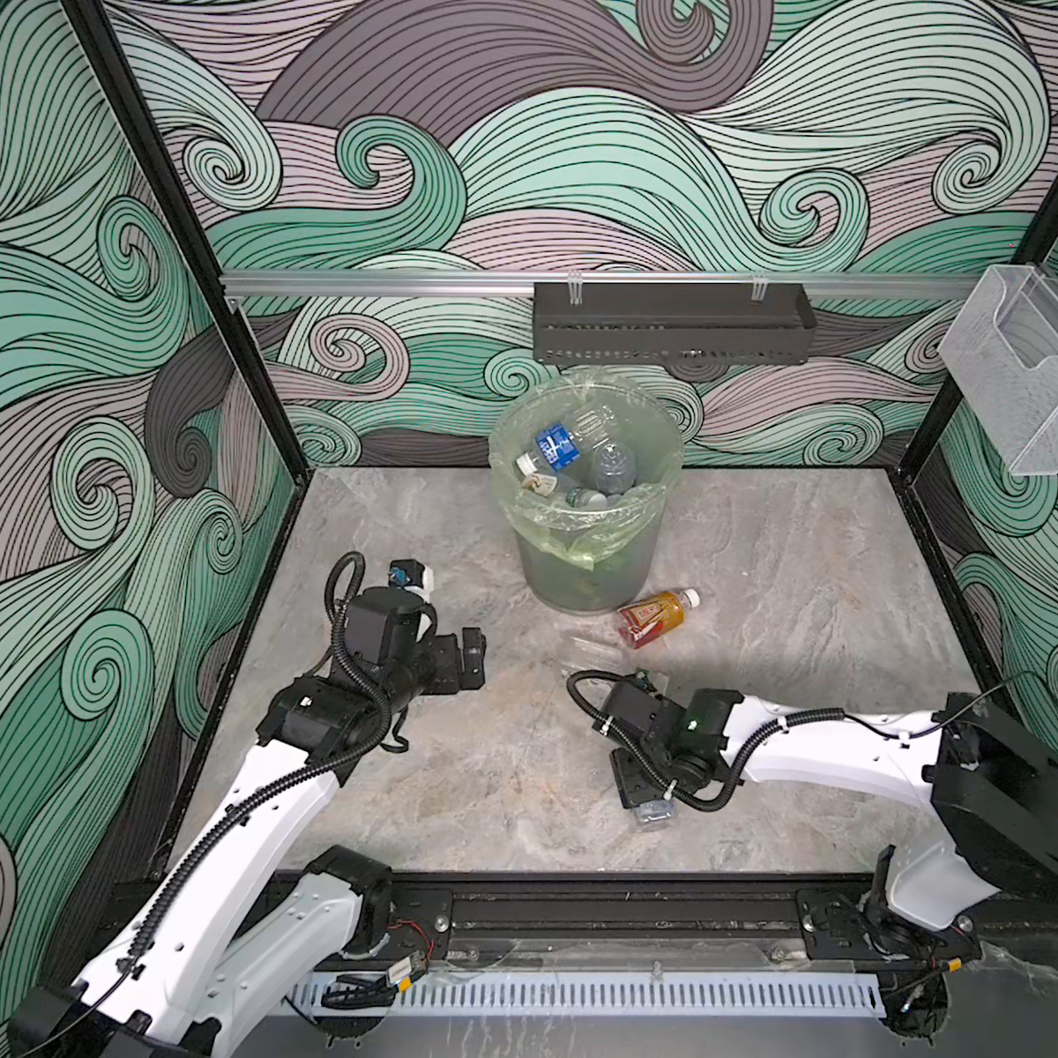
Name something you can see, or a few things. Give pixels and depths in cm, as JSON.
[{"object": "green plastic bin liner", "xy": [649, 420], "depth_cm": 94.4}]
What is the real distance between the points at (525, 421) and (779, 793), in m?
0.624
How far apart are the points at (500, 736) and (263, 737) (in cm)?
43.9
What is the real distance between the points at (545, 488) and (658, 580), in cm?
27.0
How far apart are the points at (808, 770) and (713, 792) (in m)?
0.358
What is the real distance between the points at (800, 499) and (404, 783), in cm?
82.4
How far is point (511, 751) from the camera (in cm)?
88.8
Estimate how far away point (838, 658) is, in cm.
97.9
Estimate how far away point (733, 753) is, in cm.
56.1
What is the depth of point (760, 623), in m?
1.017
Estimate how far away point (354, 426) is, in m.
1.201
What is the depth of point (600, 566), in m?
0.891
